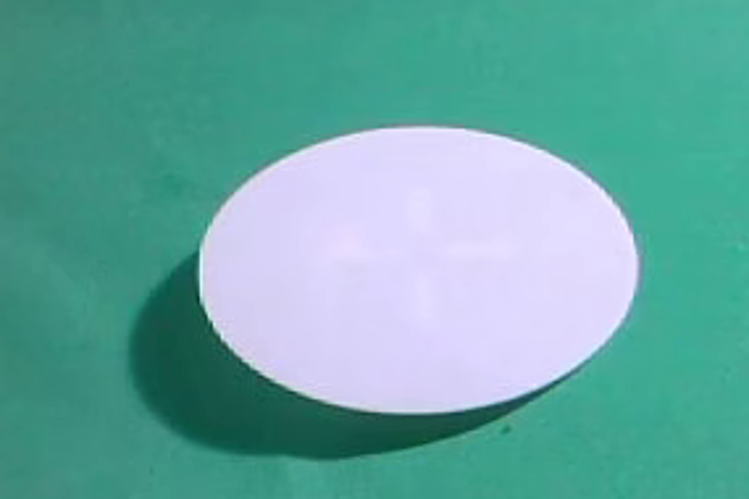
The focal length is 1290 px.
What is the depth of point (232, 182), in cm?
36.3
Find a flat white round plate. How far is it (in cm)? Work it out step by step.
Location: (421, 271)
Endpoints: (198, 270), (639, 270)
Apparent span = 639 - 198 = 441 px
Real span ≈ 11.0 cm
Depth = focal length × real span / apparent span = 1290 × 11.0 / 441 = 32.2 cm
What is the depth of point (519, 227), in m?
0.329
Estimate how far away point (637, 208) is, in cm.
33.8
